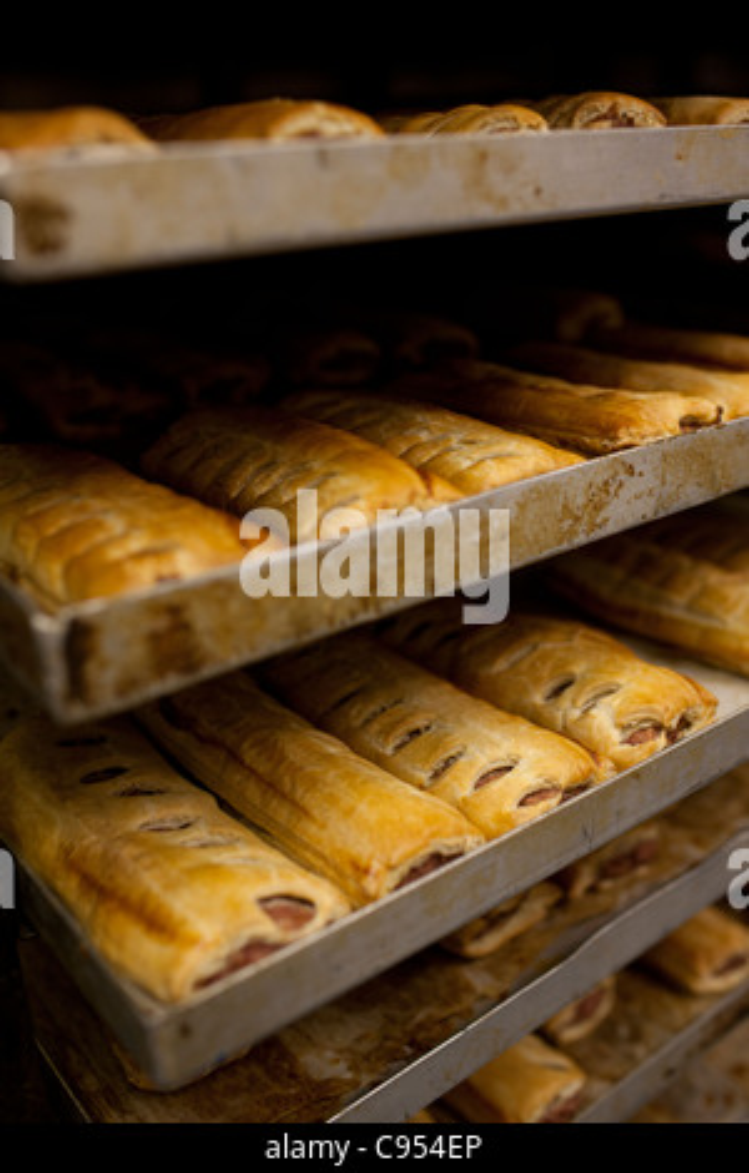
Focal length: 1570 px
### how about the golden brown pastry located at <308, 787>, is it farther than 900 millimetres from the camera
No.

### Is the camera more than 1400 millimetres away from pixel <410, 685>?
No.

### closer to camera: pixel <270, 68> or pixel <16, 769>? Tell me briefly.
Measured from the camera, the closer of pixel <270, 68> and pixel <16, 769> is pixel <16, 769>.

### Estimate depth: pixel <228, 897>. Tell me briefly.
In this image, the depth of pixel <228, 897> is roughly 493 millimetres.

